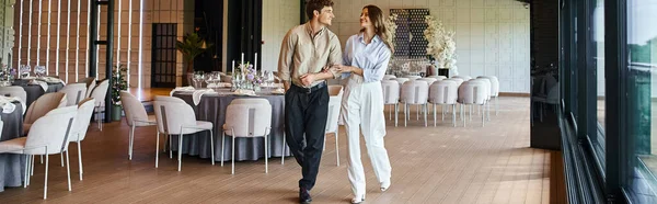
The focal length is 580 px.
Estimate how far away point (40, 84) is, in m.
8.43
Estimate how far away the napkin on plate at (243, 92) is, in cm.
646.9
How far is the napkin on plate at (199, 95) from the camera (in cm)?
626.6
